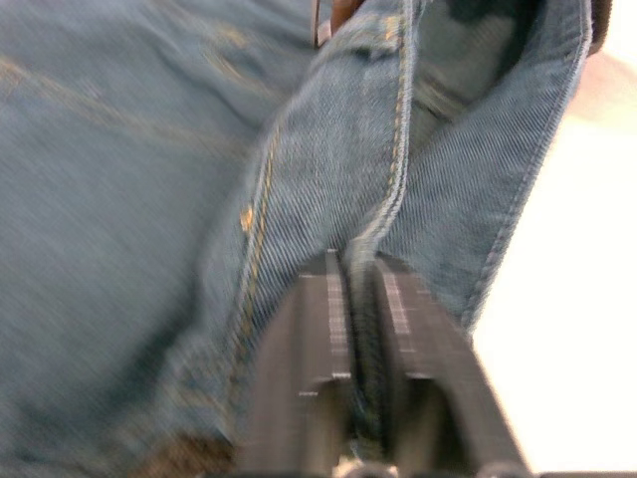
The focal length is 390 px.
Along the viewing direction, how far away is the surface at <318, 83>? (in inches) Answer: 5.4 in
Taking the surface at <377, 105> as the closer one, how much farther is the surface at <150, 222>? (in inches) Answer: 1.0 in
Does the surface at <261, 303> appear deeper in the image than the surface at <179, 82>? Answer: no
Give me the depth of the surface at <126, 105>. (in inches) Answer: 7.2 in
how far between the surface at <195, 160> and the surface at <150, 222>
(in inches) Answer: 1.4 in
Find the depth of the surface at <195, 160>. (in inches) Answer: 6.8 in
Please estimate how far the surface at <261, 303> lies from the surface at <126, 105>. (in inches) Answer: 5.4 in
